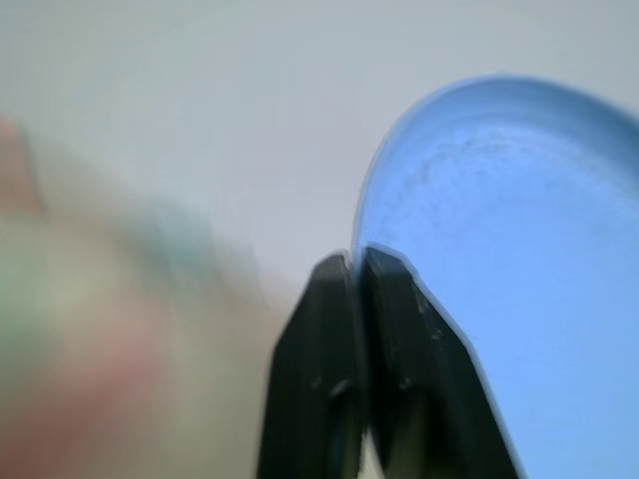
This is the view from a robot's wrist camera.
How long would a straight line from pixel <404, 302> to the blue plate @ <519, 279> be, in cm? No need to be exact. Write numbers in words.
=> eight centimetres
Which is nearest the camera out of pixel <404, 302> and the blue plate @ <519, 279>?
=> pixel <404, 302>
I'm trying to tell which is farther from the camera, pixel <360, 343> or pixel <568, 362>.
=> pixel <568, 362>
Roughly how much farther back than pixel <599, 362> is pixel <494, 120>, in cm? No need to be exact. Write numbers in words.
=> three centimetres
